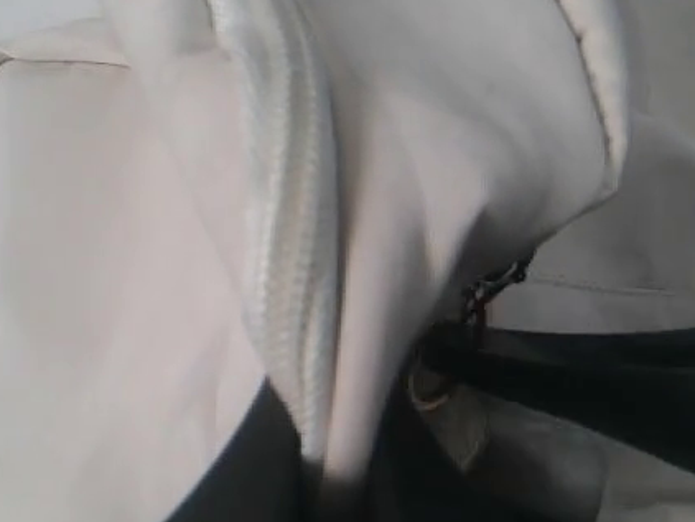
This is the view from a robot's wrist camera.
> So how far away from us is the surface at (272, 484) in this picture in metres?
approximately 0.084 m
> Report the depth value at the surface at (354, 415). Measure in metres.
approximately 0.099 m
> What distance separates the surface at (261, 433) from the camera in metres?
approximately 0.096 m
> Give me the range from the camera to the surface at (363, 259). Measure in metres.
approximately 0.101 m
> Quick one: depth of the surface at (443, 475) in metres?
approximately 0.088 m
> What is the depth value of the surface at (236, 501) in metres?
approximately 0.082 m
